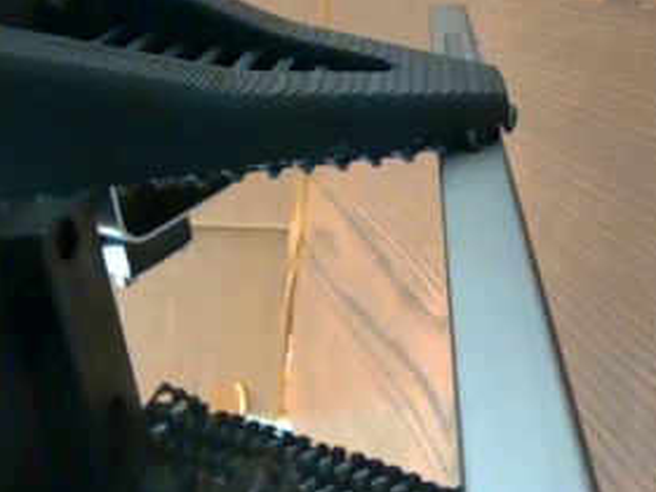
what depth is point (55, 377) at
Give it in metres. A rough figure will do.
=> 0.14 metres
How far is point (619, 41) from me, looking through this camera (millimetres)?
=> 282 millimetres
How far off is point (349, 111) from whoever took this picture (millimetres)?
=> 84 millimetres
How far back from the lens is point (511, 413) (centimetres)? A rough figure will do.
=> 5 centimetres
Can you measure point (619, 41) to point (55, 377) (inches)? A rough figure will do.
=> 9 inches
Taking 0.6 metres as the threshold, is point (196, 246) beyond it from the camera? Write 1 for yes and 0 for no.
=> 1
